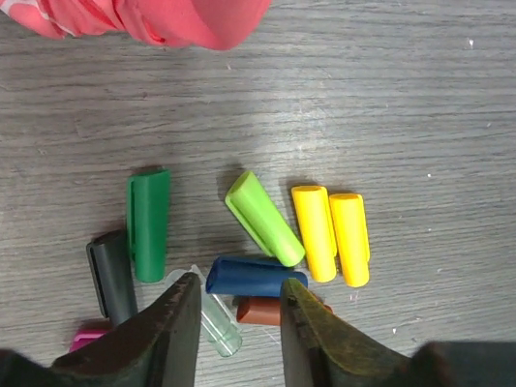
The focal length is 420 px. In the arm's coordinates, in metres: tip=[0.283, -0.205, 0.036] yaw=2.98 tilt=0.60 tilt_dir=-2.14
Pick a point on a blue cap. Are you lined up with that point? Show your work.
Blue cap: at (241, 276)
Going straight down, the gripper lands at: (231, 273)
Offset right in the image ≈ 0.003 m
Offset up in the image ≈ -0.001 m
Image right, in the arm's axes = (cos(yaw), sin(yaw)) = (cos(2.98), sin(2.98)) = (-0.987, 0.161)
Image up, in the arm's axes = (-sin(yaw), cos(yaw)) = (-0.161, -0.987)
Move = offset right × image right + offset up × image up = 0.003 × (-0.987, 0.161) + (-0.001) × (-0.161, -0.987) = (-0.003, 0.001) m
Goal = tip + move = (0.283, -0.205) + (-0.003, 0.001) = (0.280, -0.204) m
Length of the move = √((-0.003)² + 0.001²) = 0.003 m
Lined up (within 0.02 m)? 0.003 < 0.02, so yes
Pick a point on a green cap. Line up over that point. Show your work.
Green cap: at (147, 186)
Going straight down, the gripper lands at: (231, 273)
Offset right in the image ≈ -0.029 m
Offset up in the image ≈ 0.035 m
Image right, in the arm's axes = (cos(yaw), sin(yaw)) = (cos(2.98), sin(2.98)) = (-0.987, 0.161)
Image up, in the arm's axes = (-sin(yaw), cos(yaw)) = (-0.161, -0.987)
Move = offset right × image right + offset up × image up = -0.029 × (-0.987, 0.161) + 0.035 × (-0.161, -0.987) = (0.023, -0.039) m
Goal = tip + move = (0.283, -0.205) + (0.023, -0.039) = (0.306, -0.244) m
Length of the move = √(0.023² + (-0.039)²) = 0.045 m
Lined up already (within 0.02 m)? 0.045 ≥ 0.02, so no
